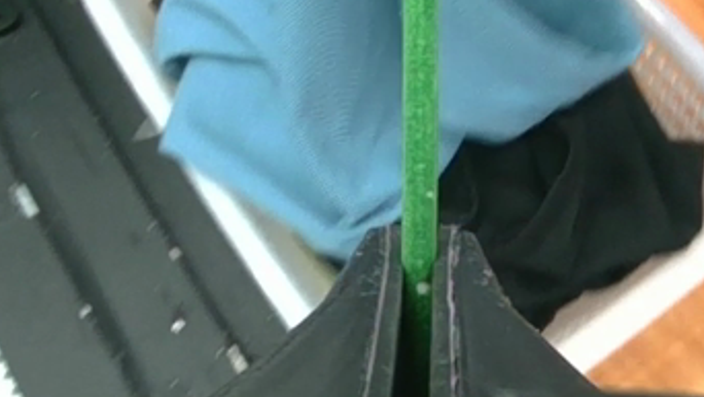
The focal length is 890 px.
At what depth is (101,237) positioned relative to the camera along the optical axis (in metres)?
0.560

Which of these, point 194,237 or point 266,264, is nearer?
point 266,264

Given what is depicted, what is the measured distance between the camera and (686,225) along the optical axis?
44.5 cm

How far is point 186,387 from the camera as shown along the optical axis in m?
0.524

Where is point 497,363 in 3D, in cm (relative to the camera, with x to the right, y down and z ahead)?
(1.4, 1.6, 8.6)

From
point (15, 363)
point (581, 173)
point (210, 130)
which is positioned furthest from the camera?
point (15, 363)

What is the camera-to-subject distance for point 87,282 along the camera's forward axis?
54.9cm

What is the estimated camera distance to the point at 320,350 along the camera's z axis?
9.1 cm

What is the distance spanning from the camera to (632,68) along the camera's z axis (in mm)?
510

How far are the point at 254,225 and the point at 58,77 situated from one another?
0.244 metres

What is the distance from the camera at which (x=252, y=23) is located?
44.5cm

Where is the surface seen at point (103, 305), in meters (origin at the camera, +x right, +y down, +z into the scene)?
(-0.146, 0.063, 0.544)

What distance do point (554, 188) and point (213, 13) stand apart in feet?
0.638

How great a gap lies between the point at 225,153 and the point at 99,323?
160 millimetres

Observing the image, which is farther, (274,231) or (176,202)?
(176,202)

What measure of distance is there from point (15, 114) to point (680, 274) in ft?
1.400

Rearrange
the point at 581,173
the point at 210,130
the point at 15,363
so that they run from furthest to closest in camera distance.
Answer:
the point at 15,363 > the point at 210,130 > the point at 581,173

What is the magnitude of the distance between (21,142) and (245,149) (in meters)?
0.216

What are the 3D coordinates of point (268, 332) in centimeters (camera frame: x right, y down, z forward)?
(-4.8, 7.8, 53.5)

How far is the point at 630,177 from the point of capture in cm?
43.5

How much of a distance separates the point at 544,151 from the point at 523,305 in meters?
0.076

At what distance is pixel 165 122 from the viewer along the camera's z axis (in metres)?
0.468
